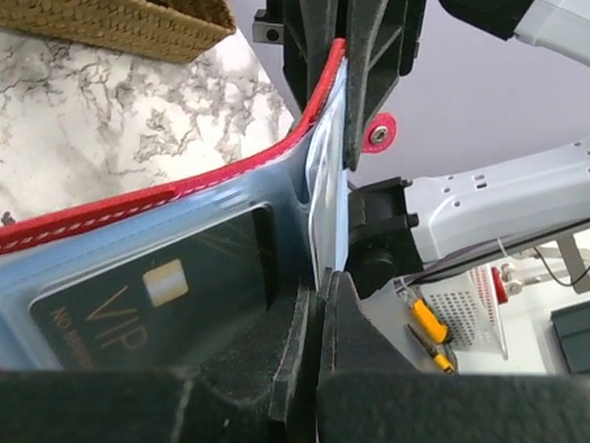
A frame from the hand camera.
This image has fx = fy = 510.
From this vantage point, how far off is the spot at <9, 9>? (Unit: centimetres) Return JSON.
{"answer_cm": 30}
camera to the spot at <407, 140> distance pls
(Unit: centimetres) Return JSON.
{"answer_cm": 74}
How far is the spot at <221, 34> from where the picture was taken? (Unit: centimetres) Return JSON.
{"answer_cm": 46}
distance camera the spot at <154, 115>
(Unit: centimetres) Return JSON.
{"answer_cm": 44}
what depth is the spot at <282, 349> at
(Unit: centimetres) Return JSON.
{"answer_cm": 9}
